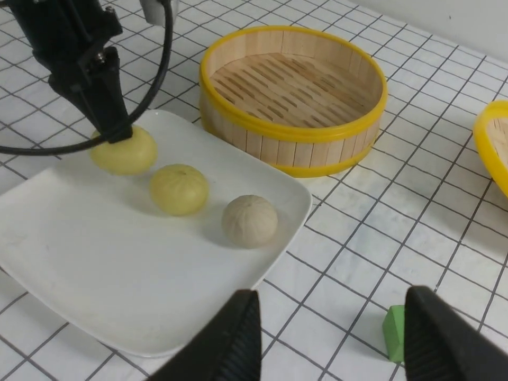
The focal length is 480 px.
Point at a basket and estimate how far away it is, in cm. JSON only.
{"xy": [293, 85], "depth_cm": 61.2}
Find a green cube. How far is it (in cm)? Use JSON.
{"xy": [395, 319], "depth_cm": 38.6}
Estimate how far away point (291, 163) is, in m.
0.523
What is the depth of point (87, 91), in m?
0.396
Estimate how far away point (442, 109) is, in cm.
66.7
